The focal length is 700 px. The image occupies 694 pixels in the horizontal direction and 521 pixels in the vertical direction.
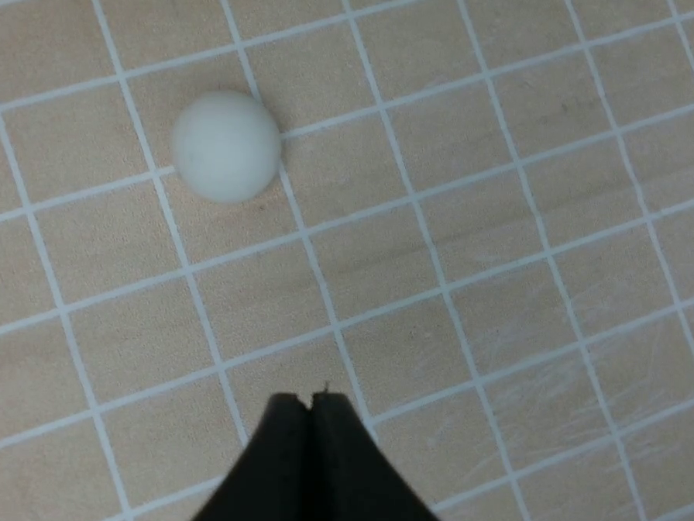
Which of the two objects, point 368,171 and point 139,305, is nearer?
point 139,305

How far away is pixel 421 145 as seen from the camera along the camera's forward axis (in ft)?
0.958

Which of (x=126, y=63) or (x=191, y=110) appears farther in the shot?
(x=126, y=63)

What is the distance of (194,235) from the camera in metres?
0.265

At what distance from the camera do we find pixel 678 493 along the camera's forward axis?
0.985ft

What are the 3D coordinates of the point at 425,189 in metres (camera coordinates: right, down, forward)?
(0.032, -0.029, 0.290)

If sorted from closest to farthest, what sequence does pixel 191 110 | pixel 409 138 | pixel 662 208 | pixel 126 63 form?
pixel 191 110 → pixel 126 63 → pixel 409 138 → pixel 662 208

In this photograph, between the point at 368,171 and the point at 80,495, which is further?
the point at 368,171

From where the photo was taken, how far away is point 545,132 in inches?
12.03

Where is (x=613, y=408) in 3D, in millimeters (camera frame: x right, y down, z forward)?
(109, 61, 298)

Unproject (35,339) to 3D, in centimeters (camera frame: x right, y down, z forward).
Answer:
(-11.3, 2.9, 24.7)

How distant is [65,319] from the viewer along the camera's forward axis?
0.822 ft

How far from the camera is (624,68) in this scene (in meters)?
0.318

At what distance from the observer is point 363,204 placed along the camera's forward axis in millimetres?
283

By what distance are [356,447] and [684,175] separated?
0.274 meters

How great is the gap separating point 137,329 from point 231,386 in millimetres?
41

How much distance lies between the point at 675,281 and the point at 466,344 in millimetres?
98

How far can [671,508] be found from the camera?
11.77 inches

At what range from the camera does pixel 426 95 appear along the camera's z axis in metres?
0.295

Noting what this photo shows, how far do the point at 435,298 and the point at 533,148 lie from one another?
77mm

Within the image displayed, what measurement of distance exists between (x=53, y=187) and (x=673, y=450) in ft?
0.888

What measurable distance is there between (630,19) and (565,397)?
168 mm

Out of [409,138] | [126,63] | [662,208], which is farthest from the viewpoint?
[662,208]
